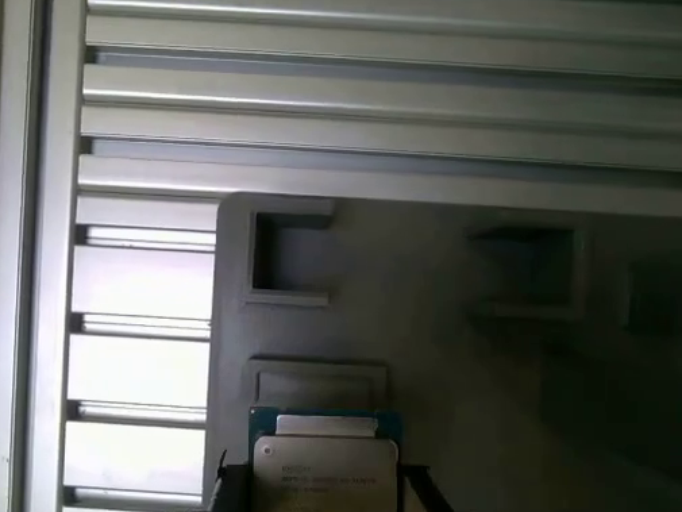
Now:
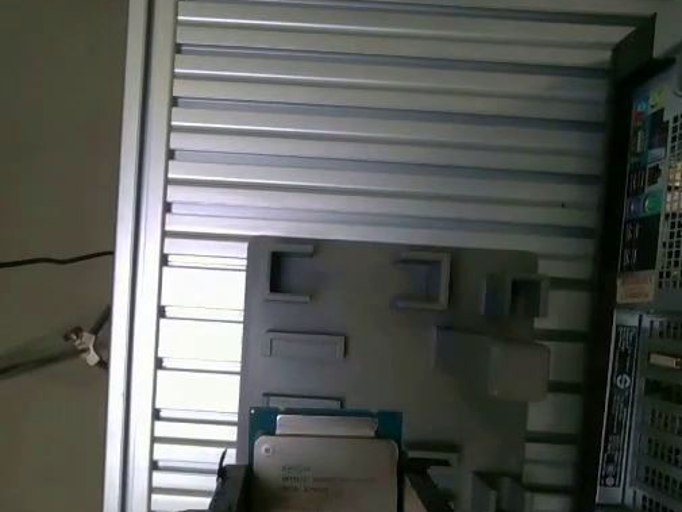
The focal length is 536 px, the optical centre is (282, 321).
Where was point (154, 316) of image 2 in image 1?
[62, 327]
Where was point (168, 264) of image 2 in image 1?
[84, 241]
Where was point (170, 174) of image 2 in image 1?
[87, 89]
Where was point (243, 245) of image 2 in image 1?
[211, 209]
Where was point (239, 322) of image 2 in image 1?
[204, 339]
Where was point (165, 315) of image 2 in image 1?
[81, 328]
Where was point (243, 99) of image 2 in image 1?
out of view
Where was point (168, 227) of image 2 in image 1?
[83, 180]
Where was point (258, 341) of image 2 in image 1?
[235, 373]
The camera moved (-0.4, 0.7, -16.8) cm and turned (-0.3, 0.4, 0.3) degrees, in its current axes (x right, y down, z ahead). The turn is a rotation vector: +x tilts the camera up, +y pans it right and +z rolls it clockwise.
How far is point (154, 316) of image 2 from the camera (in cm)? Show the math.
Match in image 1: (62, 327)
Lens distortion: small
With the camera's turn undone = (62, 327) rotated by (0.3, -0.4, -0.3) degrees = (58, 325)
Parallax in x = 58 − 154 = -96 px
Pixels from centre = 58 − 282 = -224 px
Depth = (focal length × move right − pixels from centre × move ahead) ÷ parallax = (536 × (-0.4) − (-224) × (-16.8)) ÷ (-96) = (-214.4 − 3763.2) ÷ (-96) = -3977.6 ÷ (-96) = 41.4 cm
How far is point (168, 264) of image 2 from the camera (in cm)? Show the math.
Match in image 1: (84, 241)
Lens distortion: small
With the camera's turn undone = (84, 241) rotated by (0.3, -0.4, -0.3) degrees = (79, 239)
Parallax in x = 79 − 168 = -89 px
Pixels from centre = 79 − 282 = -203 px
Depth = (focal length × move right − pixels from centre × move ahead) ÷ parallax = (536 × (-0.4) − (-203) × (-16.8)) ÷ (-89) = (-214.4 − 3410.4) ÷ (-89) = -3624.8 ÷ (-89) = 40.7 cm
